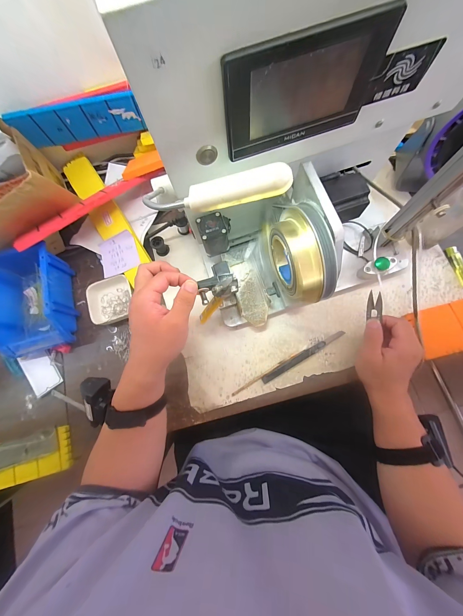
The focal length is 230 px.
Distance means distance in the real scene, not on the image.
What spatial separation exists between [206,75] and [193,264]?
0.345m

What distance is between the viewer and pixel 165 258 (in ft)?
1.569

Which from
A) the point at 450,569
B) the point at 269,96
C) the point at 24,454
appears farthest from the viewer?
the point at 24,454

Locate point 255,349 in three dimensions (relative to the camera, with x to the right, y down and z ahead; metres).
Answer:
(0.043, 0.075, 0.422)

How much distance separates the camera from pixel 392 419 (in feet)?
1.125

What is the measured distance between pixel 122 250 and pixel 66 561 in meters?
0.418

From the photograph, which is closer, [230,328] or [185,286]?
[185,286]

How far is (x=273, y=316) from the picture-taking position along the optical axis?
0.415 metres

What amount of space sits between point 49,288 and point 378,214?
1.979ft

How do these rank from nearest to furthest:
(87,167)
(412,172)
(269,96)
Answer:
(269,96) → (412,172) → (87,167)

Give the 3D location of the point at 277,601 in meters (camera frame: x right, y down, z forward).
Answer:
(0.039, 0.248, 0.196)

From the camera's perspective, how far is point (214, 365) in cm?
41.9

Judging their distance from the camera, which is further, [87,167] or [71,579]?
[87,167]

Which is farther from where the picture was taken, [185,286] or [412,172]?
[412,172]

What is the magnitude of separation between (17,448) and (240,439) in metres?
0.386

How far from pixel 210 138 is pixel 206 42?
0.207 feet

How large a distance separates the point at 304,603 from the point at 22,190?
572 mm

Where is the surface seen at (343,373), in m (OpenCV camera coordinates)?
(0.192, 0.112, 0.400)

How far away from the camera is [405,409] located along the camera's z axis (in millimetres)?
337

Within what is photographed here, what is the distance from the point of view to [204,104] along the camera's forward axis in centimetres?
19.1

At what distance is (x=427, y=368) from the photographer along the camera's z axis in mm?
1002

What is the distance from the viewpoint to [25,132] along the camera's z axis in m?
0.406

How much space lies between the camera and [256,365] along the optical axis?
0.415 metres
